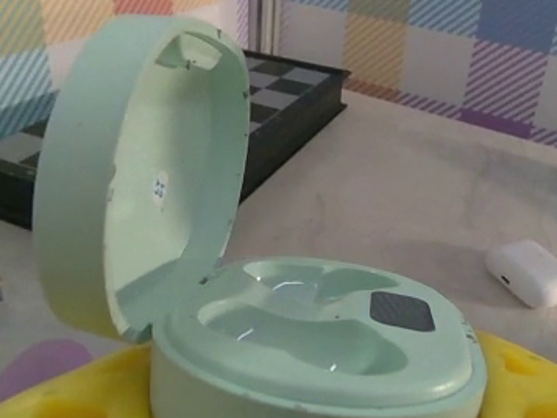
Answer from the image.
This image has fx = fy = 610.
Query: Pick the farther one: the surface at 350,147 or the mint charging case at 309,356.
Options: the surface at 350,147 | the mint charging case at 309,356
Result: the surface at 350,147
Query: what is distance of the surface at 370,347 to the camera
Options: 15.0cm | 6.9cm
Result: 6.9cm
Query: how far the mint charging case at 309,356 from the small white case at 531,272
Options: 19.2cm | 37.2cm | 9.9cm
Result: 37.2cm
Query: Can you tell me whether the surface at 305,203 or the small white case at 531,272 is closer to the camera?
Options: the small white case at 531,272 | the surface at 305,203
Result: the small white case at 531,272
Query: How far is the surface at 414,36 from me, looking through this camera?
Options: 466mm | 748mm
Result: 748mm
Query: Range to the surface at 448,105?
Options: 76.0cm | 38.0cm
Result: 76.0cm
